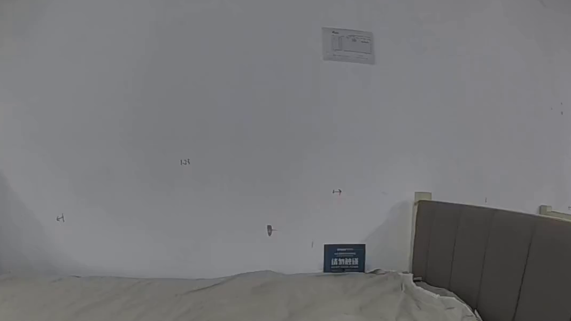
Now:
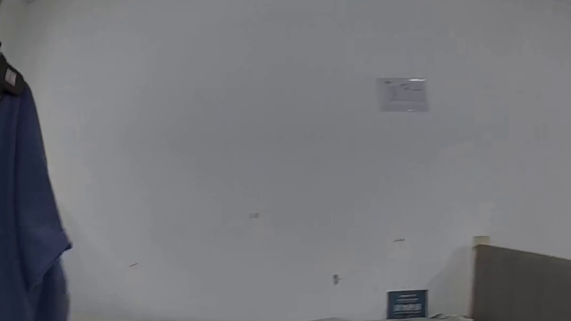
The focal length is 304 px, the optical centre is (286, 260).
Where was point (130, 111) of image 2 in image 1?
[64, 56]
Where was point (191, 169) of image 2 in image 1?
[122, 114]
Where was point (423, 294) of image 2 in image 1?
[361, 248]
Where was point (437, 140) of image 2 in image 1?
[382, 93]
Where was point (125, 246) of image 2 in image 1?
[52, 199]
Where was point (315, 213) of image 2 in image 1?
[250, 160]
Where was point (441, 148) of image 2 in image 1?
[387, 101]
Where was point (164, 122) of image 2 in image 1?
[98, 66]
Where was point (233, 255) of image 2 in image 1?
[162, 205]
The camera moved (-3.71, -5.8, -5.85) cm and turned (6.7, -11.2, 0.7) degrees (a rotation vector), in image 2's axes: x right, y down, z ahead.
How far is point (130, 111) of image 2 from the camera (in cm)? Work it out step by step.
In image 1: (64, 56)
Lens distortion: too large to triangulate
Depth ≈ 130.3 cm
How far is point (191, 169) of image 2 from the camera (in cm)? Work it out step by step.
In image 1: (122, 114)
Lens distortion: too large to triangulate
Depth ≈ 129.5 cm
